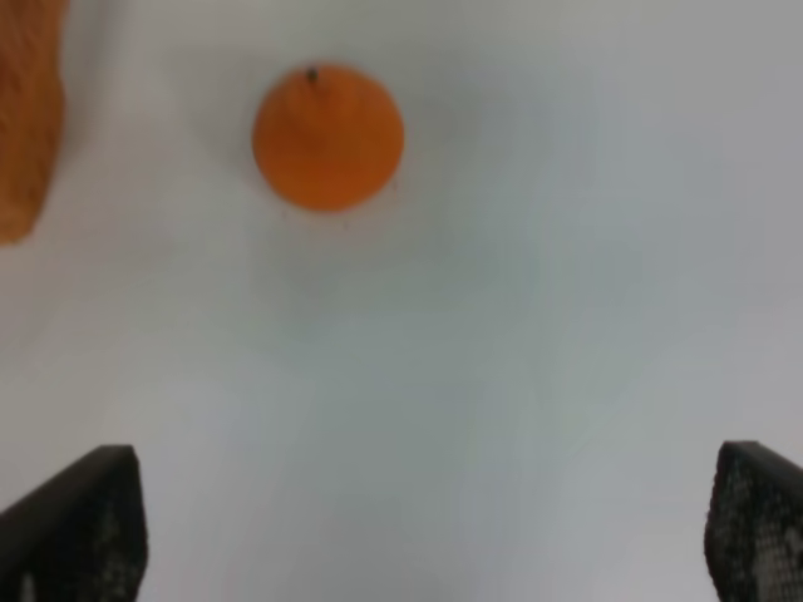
How far apart are the fingertips and the orange at (329, 136)? Round it. Spell it out.

thirty centimetres

How much should the hand move in the plane normal to the approach direction to point right at the basket at (25, 114)? Round it. Spell it out.

twenty centimetres left; one centimetre up

Along the line the hand is pointing, how far ahead of the fingertips does the basket at (25, 114) lie? Round it. Spell it out.

thirty centimetres

